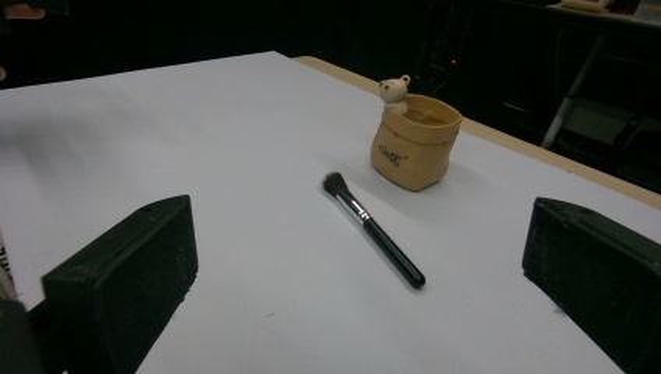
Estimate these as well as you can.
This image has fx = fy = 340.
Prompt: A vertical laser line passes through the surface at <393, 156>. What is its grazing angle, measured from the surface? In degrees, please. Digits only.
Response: 0

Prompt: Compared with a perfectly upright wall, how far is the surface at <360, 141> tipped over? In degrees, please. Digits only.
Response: 90

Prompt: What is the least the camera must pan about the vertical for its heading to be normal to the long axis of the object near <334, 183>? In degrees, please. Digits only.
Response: 60

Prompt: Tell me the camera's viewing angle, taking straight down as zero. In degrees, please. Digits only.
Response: 54

